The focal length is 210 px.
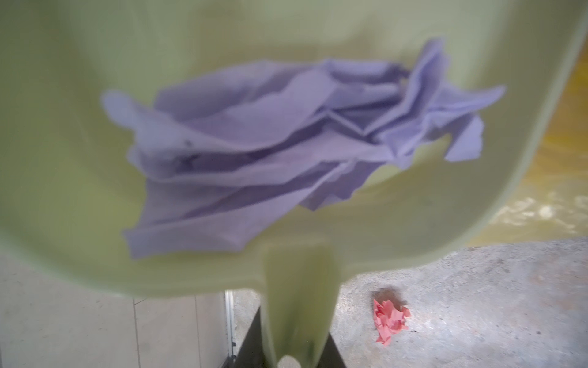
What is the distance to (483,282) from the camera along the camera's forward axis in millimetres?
295

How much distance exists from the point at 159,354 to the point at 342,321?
0.325 metres

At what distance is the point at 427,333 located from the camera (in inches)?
12.75

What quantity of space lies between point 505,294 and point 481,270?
0.039 m

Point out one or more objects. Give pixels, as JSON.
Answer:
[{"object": "lavender paper scrap", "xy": [286, 159]}, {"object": "pale green dustpan", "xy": [95, 63]}]

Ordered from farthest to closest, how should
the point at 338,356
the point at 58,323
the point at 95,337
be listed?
1. the point at 95,337
2. the point at 58,323
3. the point at 338,356

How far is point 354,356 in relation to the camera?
36.6 cm

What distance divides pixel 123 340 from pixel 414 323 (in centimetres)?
45.1

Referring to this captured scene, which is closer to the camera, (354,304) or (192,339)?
(354,304)

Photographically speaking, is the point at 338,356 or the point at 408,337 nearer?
the point at 338,356

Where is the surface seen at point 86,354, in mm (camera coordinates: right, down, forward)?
(-258, 192, 266)

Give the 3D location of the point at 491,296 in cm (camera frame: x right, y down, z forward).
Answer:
(29.7, 13.4, 29.3)

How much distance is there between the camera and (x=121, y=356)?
0.993 ft

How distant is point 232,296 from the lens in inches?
17.92

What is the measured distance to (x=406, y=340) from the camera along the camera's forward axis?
33.6 centimetres

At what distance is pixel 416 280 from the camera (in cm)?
32.6

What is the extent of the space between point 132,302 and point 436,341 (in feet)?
1.569

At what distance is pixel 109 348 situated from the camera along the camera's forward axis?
0.289m
